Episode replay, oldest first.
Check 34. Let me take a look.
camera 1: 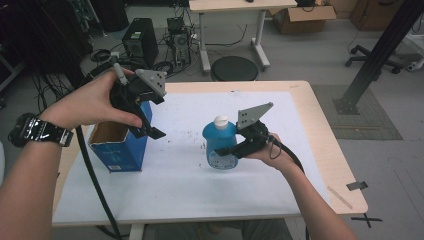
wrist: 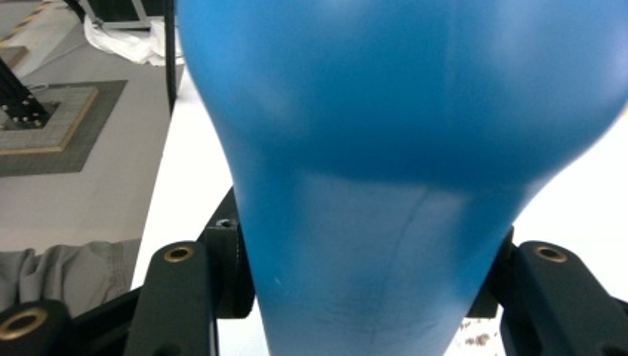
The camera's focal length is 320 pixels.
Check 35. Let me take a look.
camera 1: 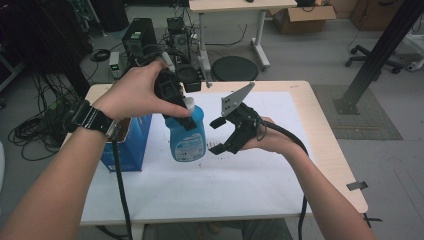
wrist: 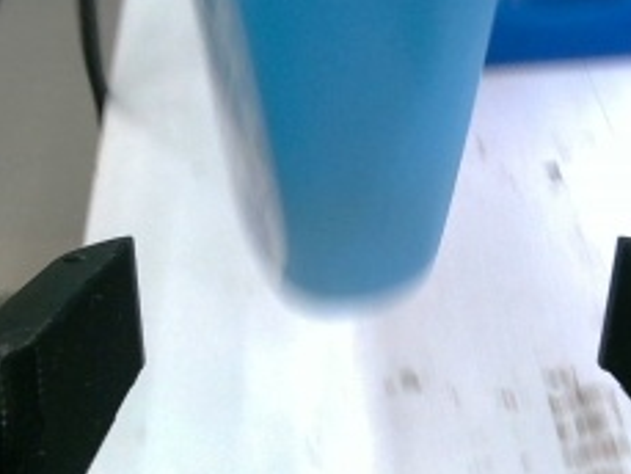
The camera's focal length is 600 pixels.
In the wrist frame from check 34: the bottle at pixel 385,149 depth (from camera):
39mm.
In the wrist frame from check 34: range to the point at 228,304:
75mm.
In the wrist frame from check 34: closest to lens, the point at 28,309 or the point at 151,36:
The point at 28,309.
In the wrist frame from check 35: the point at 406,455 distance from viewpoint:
257mm.
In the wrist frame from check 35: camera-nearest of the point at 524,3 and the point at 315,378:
The point at 315,378.
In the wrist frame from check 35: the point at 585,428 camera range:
259mm.
